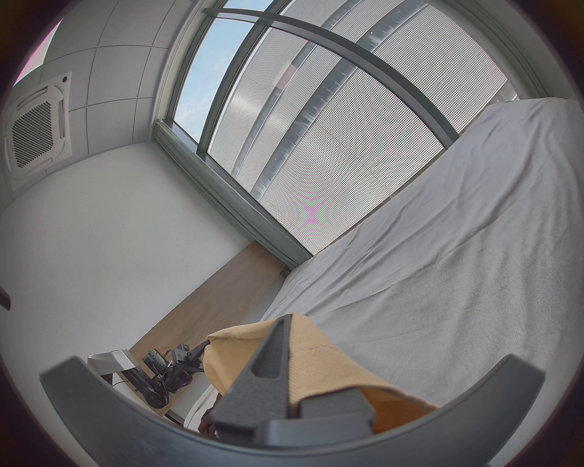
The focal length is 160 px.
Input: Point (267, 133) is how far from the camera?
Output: 115.3 cm
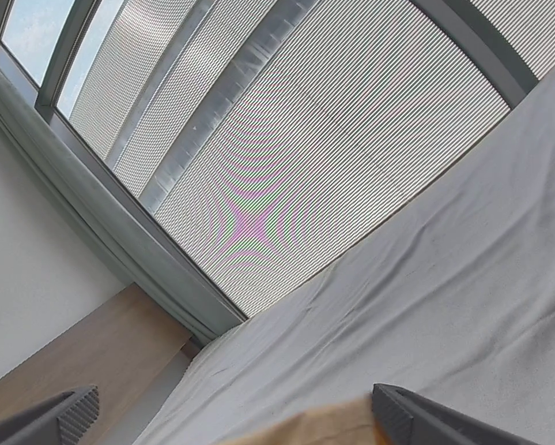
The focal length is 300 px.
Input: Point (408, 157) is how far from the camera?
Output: 98.8 cm
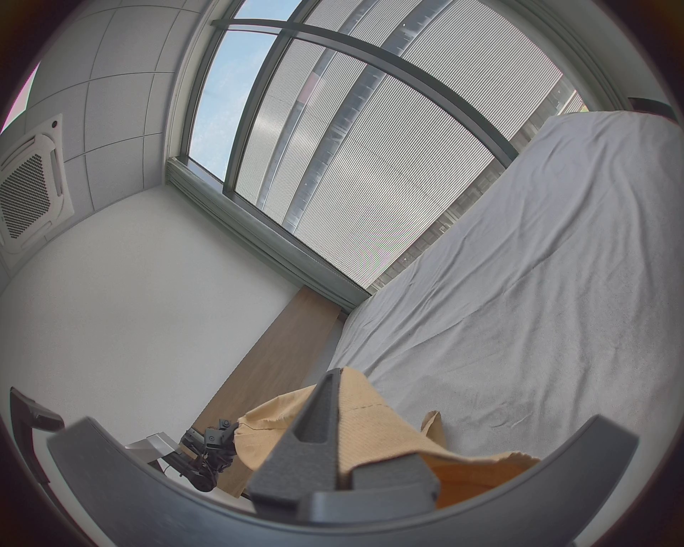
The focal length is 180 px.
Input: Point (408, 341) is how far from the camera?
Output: 63.5 cm
